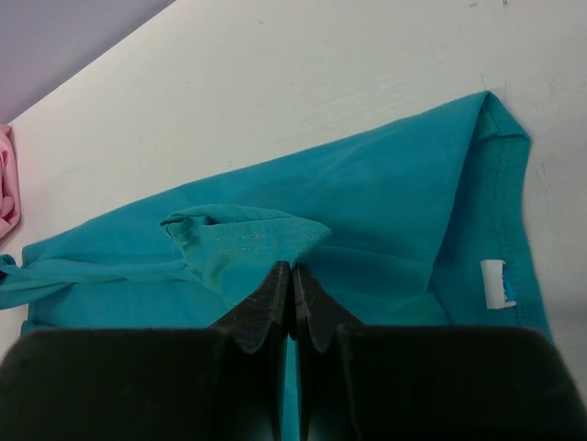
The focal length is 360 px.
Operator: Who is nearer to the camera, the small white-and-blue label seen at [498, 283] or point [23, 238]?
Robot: The small white-and-blue label seen at [498, 283].
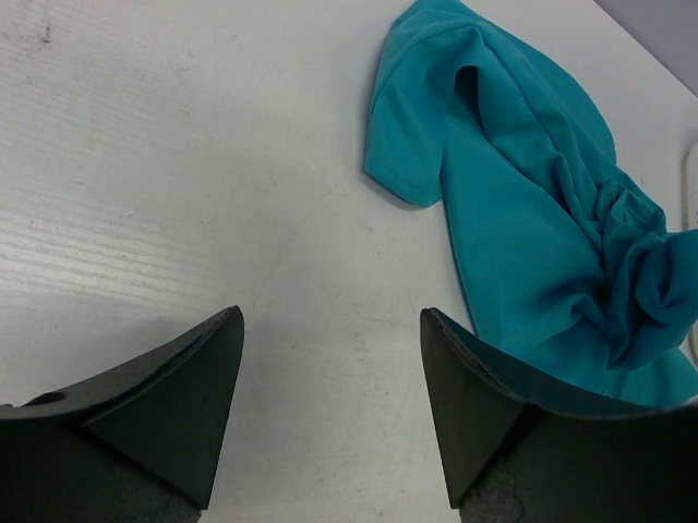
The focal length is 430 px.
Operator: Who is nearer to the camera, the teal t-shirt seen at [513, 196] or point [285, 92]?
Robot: Point [285, 92].
